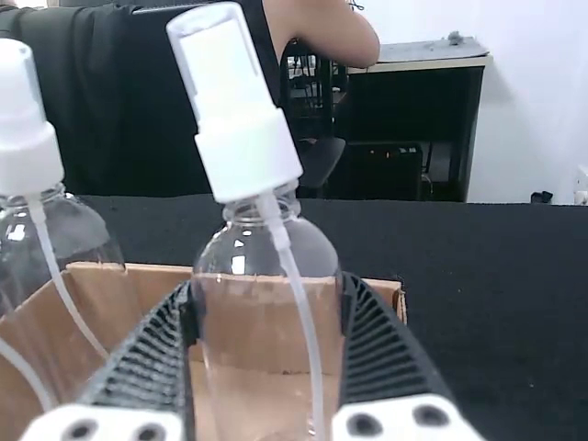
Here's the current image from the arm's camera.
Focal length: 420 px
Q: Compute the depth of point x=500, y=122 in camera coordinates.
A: approx. 173.9 centimeters
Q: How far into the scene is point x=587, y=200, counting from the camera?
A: approx. 131.9 centimeters
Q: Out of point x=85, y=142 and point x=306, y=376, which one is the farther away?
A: point x=85, y=142
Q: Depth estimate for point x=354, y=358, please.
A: approx. 9.5 centimeters
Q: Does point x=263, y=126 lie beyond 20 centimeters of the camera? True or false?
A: false
